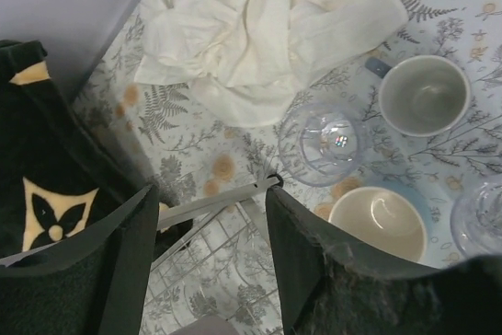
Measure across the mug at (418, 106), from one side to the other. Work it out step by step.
True span ≈ 6.8 cm
Edges: (417, 56), (420, 136)
Span in pixels = √((420 − 417)² + (136 − 56)²) = 80 px
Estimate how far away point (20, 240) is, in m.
0.51
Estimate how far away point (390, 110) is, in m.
0.33
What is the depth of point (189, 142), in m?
0.57
